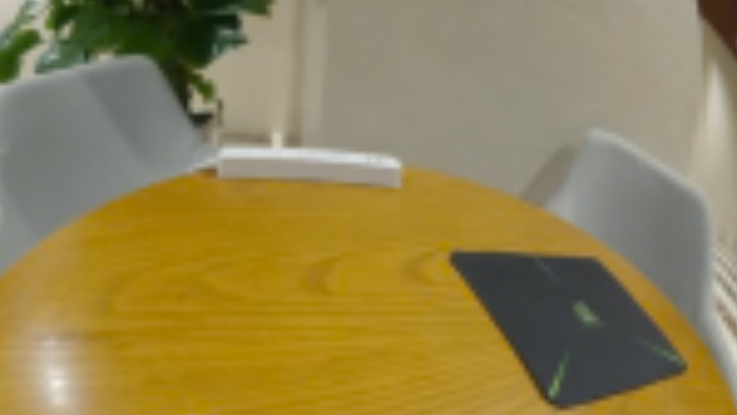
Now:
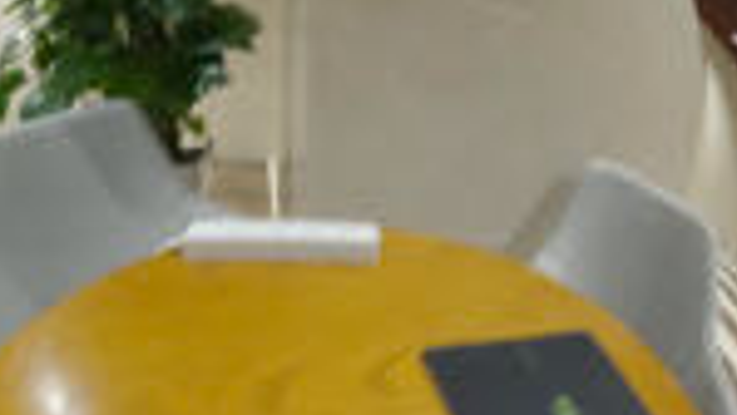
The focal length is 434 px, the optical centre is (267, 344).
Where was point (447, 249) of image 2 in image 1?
[463, 184]
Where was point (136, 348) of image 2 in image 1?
[175, 241]
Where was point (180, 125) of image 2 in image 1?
[191, 89]
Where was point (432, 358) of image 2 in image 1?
[461, 258]
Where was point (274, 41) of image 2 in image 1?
[286, 12]
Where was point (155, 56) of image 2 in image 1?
[170, 20]
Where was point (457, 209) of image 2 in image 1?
[465, 169]
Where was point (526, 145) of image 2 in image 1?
[532, 112]
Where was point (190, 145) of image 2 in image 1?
[199, 109]
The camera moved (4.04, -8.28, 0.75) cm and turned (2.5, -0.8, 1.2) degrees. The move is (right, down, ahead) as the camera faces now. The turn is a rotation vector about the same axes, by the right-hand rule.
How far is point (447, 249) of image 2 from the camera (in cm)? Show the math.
Match in image 1: (463, 184)
Lens distortion: too large to triangulate
Depth by eye ≈ 55.4 cm
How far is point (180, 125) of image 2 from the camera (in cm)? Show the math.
Match in image 1: (191, 89)
Lens distortion: too large to triangulate
Depth by eye ≈ 155.9 cm
